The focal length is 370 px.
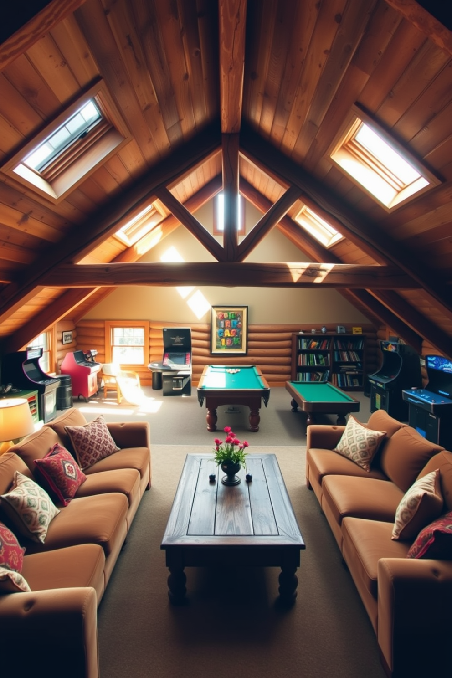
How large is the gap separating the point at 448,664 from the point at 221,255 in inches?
171

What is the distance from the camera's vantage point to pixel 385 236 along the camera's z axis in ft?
15.4

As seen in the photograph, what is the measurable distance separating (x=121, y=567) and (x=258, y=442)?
2.88m

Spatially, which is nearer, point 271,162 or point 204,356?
point 271,162

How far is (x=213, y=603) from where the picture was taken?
2535 millimetres

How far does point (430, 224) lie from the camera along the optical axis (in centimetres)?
379

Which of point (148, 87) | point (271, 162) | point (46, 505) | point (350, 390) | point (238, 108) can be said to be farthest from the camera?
point (350, 390)

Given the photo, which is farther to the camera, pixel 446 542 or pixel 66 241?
pixel 66 241

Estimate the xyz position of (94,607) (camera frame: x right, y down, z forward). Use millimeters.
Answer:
(-671, 1364, 1870)

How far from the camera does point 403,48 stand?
8.05ft

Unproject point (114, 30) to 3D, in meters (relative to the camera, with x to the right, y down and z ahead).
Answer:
(-0.78, -2.17, 2.59)

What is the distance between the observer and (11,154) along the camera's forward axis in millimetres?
2902

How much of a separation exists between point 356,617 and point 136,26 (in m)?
4.40

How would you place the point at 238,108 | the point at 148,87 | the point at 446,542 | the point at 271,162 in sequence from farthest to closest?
1. the point at 271,162
2. the point at 238,108
3. the point at 148,87
4. the point at 446,542

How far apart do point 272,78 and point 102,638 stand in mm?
4725

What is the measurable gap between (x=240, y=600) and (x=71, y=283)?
3.98 m

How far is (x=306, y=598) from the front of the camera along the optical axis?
2604 mm

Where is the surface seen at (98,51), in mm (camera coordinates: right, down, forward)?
(-927, -2093, 2674)

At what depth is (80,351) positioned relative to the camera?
8.03 meters

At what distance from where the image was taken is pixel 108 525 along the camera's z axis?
261 centimetres

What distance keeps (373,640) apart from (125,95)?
14.9 feet

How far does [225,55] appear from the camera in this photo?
307 centimetres
